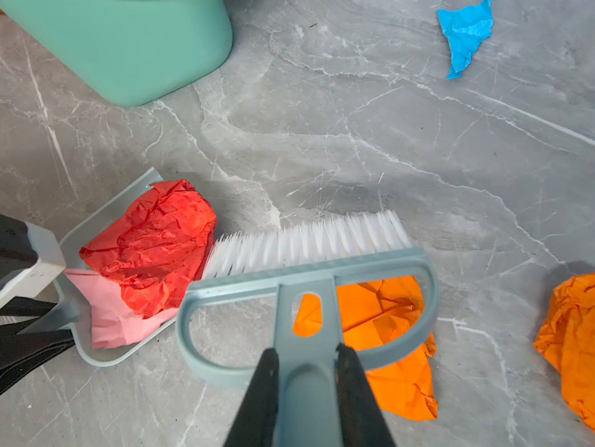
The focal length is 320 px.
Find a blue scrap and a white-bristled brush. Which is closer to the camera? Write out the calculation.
Blue scrap: pixel (467, 26), depth ~ 35.2 cm
White-bristled brush: pixel (330, 238), depth ~ 14.1 cm
Comparison: 14.1 < 35.2
Answer: white-bristled brush
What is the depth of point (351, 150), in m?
0.32
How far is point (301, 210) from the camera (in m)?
0.30
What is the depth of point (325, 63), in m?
0.37
